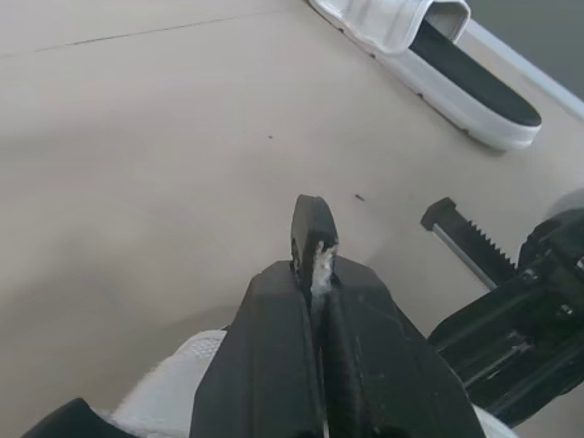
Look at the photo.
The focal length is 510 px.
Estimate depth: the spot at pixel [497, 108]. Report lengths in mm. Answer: Around 362 millimetres.
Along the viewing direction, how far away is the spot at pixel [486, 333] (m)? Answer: Roughly 0.142 metres from the viewpoint.
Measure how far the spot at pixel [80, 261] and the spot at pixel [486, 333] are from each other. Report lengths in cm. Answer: My estimate is 13.1 centimetres.
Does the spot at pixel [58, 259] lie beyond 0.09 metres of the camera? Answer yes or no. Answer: Yes.
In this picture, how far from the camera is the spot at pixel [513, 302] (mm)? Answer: 150 millimetres.
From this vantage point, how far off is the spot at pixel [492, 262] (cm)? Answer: 18.6 centimetres or so.
